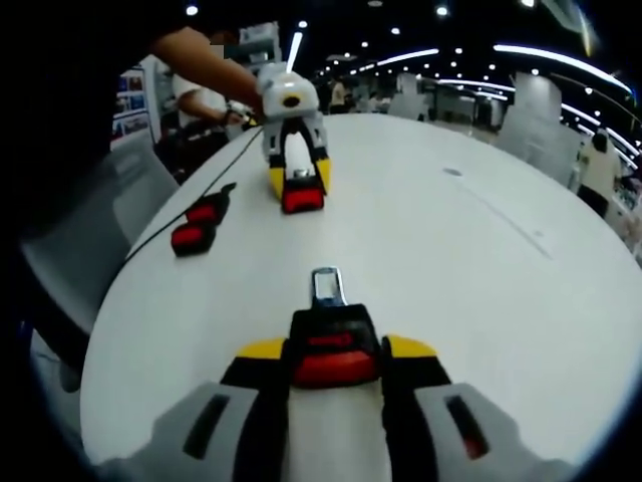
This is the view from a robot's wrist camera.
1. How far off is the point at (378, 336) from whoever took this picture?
5.1 inches.
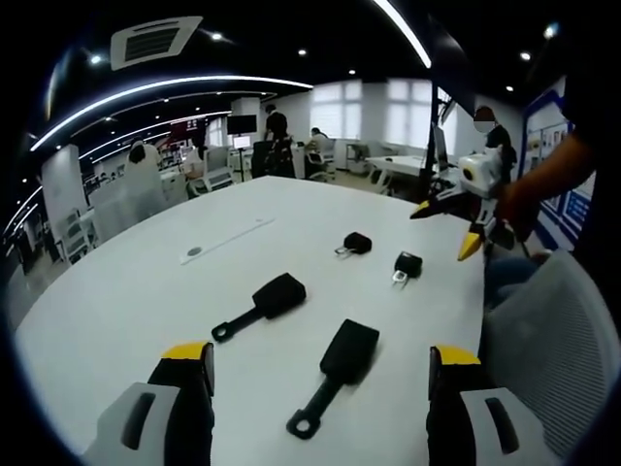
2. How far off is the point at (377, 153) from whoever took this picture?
97.9 inches.
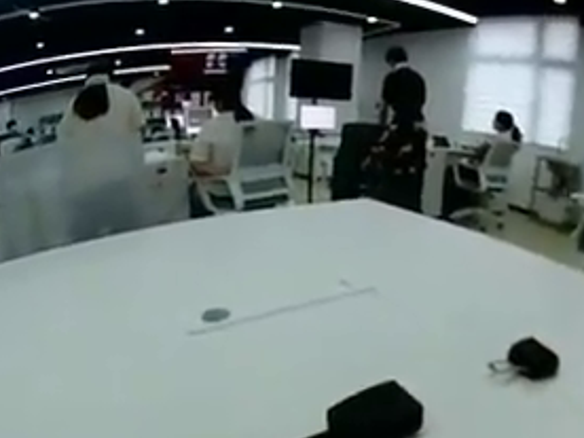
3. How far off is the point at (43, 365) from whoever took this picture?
19.4 inches.
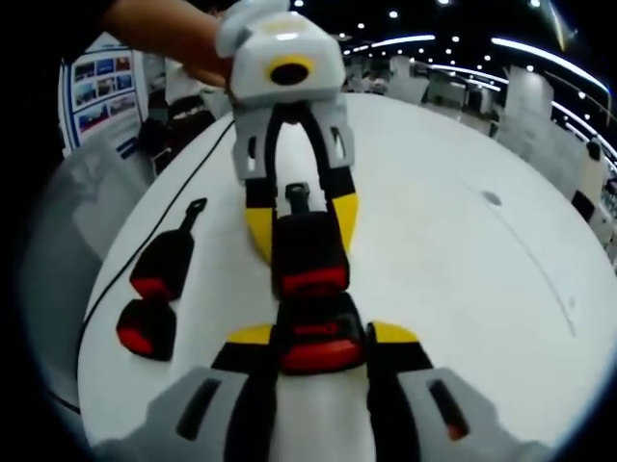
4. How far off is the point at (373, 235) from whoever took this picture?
7.3 inches.
